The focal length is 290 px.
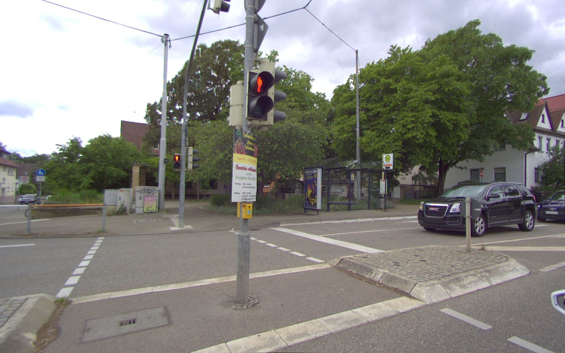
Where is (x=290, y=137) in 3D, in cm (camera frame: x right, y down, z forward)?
(33, -203, 1496)

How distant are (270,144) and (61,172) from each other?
17831 mm

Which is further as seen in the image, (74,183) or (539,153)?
(539,153)

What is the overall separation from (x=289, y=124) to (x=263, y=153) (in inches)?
72.1

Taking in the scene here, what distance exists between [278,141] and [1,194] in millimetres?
65028

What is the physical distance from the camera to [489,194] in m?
9.21

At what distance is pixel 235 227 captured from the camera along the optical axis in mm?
11033

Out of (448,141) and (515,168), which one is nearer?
(448,141)

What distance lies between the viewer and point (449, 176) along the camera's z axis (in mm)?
35022

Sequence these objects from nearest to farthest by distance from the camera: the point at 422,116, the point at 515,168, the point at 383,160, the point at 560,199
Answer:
the point at 560,199 < the point at 383,160 < the point at 422,116 < the point at 515,168

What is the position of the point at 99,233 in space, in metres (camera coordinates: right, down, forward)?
(-6.23, 1.76, 9.72)

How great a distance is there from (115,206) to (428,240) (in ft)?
47.9

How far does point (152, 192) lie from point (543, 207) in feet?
61.9

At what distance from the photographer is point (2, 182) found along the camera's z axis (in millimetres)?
53398

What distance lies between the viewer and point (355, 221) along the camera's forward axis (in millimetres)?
12368

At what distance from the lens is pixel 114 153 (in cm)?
2412

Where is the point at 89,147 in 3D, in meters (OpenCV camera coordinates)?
(-16.47, -2.55, 24.46)

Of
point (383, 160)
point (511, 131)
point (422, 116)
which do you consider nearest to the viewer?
point (383, 160)

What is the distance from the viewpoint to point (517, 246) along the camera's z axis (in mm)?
6862

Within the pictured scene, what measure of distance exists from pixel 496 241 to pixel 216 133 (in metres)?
11.7

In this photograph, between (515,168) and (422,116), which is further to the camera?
(515,168)

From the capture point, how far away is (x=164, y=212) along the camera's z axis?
49.7 ft

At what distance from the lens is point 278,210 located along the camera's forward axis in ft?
51.2
